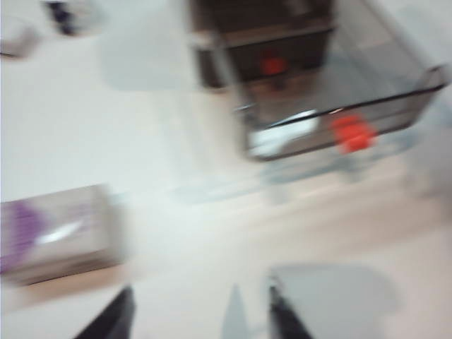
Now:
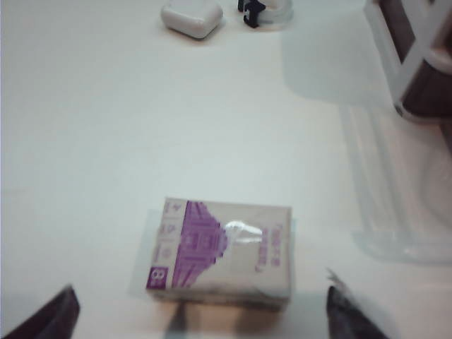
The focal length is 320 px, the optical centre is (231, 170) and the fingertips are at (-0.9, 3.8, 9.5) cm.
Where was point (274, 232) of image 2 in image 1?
[78, 207]
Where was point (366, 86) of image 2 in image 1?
[173, 71]
